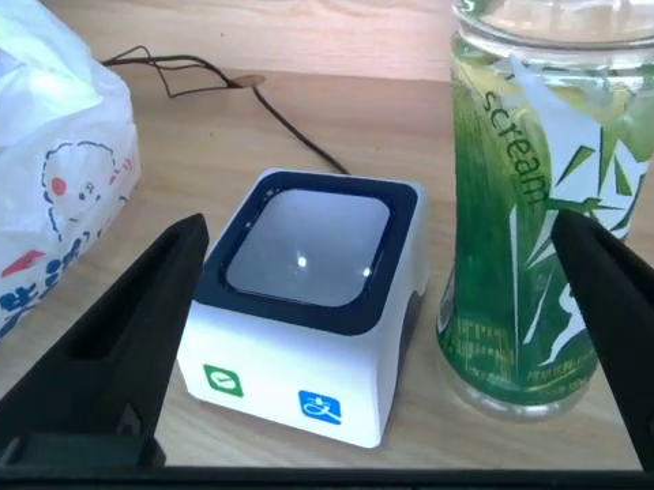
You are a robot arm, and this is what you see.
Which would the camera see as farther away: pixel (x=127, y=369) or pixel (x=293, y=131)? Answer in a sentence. I think pixel (x=293, y=131).
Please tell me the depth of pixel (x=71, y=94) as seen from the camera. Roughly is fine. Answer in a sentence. Its depth is about 30 cm.
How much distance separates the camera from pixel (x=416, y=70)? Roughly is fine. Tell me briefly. Approximately 50 cm.
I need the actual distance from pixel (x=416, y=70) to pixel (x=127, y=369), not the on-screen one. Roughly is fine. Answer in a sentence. I'd say 49 cm.
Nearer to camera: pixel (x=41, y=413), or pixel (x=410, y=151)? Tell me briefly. Closer: pixel (x=41, y=413)
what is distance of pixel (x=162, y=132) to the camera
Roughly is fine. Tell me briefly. 48 cm or so.
